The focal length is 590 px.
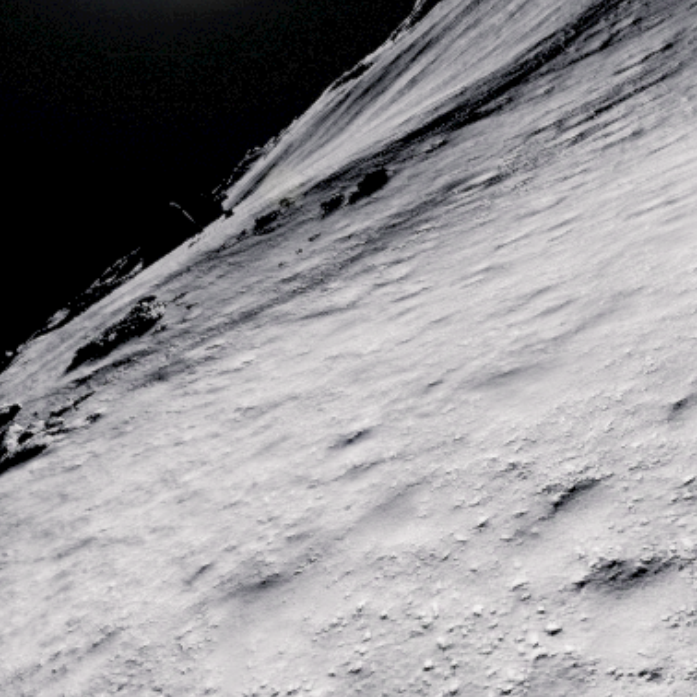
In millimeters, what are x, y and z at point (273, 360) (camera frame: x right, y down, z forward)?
(-2088, 268, 16247)

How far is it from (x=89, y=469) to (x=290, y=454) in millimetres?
7885

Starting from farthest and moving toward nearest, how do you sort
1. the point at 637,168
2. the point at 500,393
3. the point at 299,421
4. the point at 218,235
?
the point at 218,235
the point at 637,168
the point at 299,421
the point at 500,393

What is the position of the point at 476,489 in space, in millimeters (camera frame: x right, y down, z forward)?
(1298, 1414, 6311)

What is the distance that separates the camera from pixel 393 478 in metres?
7.47

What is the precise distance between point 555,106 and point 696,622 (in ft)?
90.3

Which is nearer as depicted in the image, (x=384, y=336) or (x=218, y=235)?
(x=384, y=336)

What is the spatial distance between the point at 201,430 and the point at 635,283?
30.9ft

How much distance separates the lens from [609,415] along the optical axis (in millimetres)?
6198

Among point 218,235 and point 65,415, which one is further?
point 218,235

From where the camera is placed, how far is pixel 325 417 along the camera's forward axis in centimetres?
1055

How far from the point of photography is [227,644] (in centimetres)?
622

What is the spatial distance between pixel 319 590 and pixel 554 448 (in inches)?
109

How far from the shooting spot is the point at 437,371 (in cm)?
982

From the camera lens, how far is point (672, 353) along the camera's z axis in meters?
6.63

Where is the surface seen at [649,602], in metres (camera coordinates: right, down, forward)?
(1.93, 1.61, 4.10)

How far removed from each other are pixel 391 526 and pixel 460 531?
0.97m

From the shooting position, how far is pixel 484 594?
493cm

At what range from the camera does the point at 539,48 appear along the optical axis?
3735 centimetres

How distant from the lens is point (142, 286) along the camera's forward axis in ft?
138

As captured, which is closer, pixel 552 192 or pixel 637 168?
pixel 637 168

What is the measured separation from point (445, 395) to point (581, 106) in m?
21.0

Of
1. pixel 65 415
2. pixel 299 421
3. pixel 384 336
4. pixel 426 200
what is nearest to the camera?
pixel 299 421
